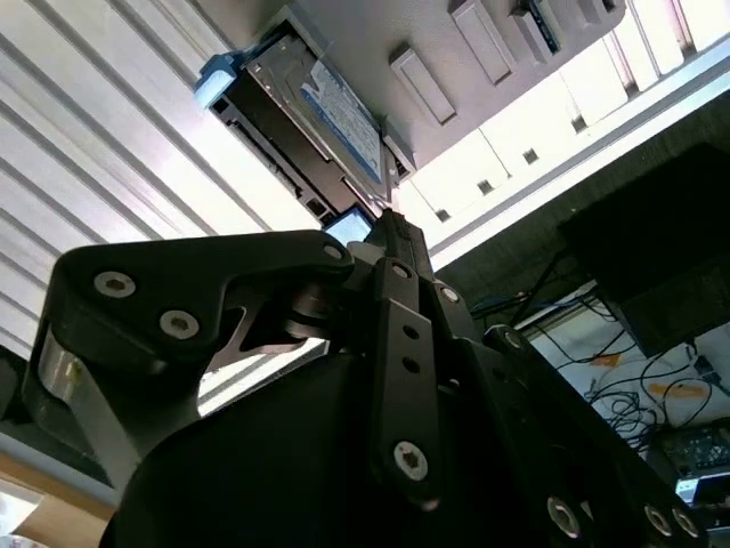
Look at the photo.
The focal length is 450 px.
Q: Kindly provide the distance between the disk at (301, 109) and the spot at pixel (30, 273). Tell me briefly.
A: roughly 346 mm
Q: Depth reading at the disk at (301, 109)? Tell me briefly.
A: Roughly 186 mm.
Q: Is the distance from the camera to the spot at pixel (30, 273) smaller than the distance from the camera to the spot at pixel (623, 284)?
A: Yes
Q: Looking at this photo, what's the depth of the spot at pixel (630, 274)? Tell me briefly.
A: Depth: 1006 mm.
